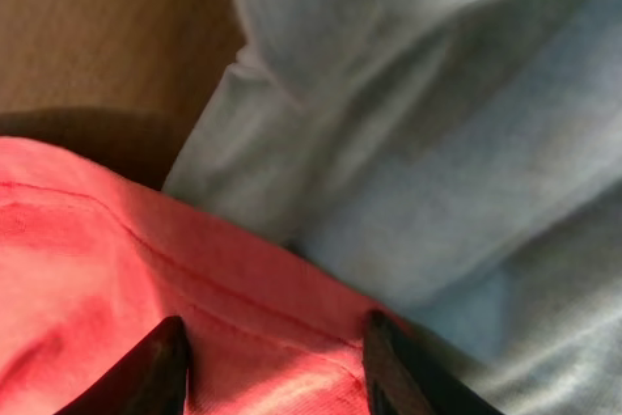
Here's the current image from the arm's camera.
1. What's the straight-line gap from fingertip to the pale blue garment at x=487, y=131?
approximately 6.4cm
2. What's the straight-line gap from fingertip to the red hem at x=29, y=197?
approximately 7.7cm
